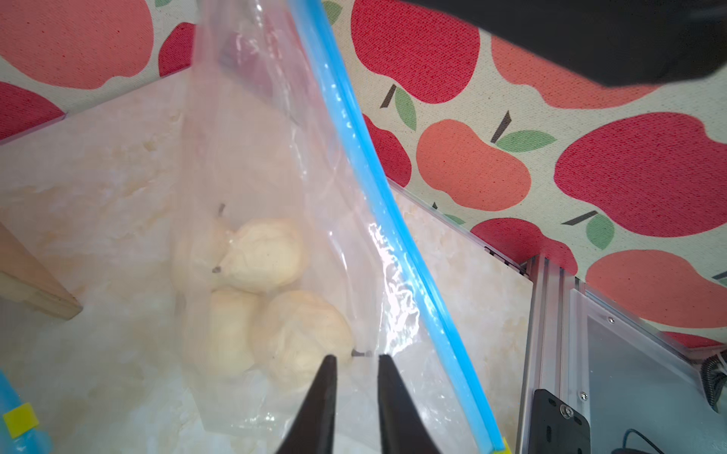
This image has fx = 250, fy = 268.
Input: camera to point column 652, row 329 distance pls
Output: 43.6 centimeters
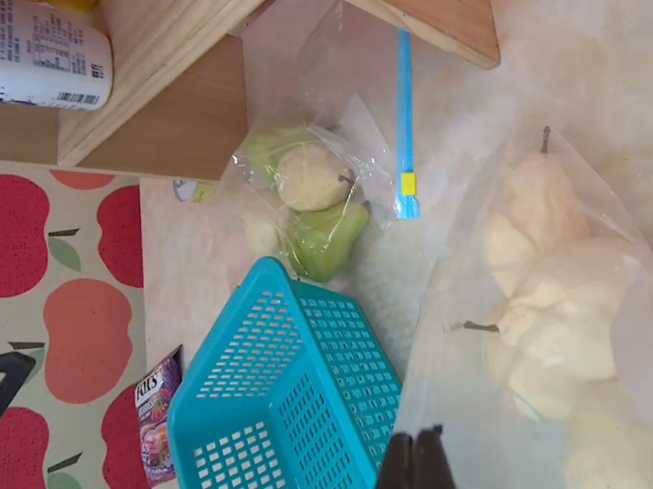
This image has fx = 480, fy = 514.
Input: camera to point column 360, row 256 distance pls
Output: 49.2 centimeters
